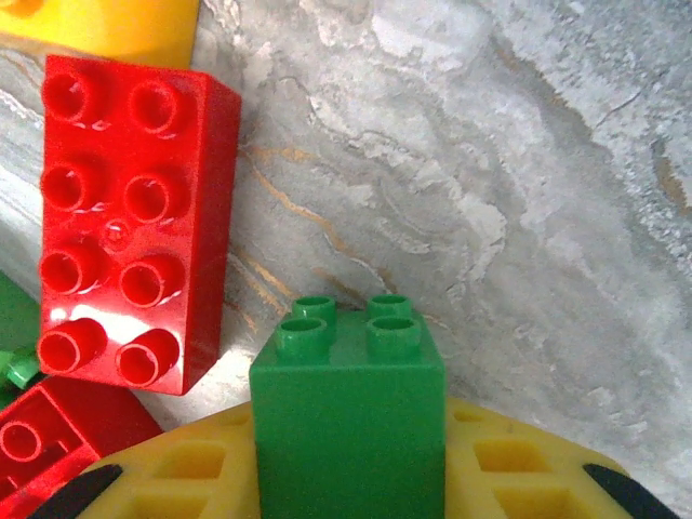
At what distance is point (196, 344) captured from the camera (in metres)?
0.089

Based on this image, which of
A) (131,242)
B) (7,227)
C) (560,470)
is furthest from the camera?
(7,227)

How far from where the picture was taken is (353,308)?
0.327 ft

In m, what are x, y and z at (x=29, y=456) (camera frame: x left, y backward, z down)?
(0.065, -0.086, 0.041)

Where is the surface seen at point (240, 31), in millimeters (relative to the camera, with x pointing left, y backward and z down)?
(24, -92, -50)

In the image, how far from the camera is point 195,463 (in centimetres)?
6.9

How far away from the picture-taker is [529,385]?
3.91 inches

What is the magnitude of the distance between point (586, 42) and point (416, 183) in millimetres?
45

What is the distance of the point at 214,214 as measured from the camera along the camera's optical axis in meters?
0.088

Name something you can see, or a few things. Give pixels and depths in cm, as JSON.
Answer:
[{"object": "red oblong brick", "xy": [135, 222], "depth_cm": 8.1}, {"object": "green square brick", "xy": [348, 411], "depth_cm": 6.6}]

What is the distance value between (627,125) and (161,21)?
0.326 ft

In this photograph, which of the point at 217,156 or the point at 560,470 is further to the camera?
the point at 217,156

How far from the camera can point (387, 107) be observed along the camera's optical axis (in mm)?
92

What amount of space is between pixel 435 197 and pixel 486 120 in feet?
0.064

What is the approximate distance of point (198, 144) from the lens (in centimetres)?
7.8

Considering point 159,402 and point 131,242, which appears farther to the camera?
point 159,402

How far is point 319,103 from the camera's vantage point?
3.67 inches
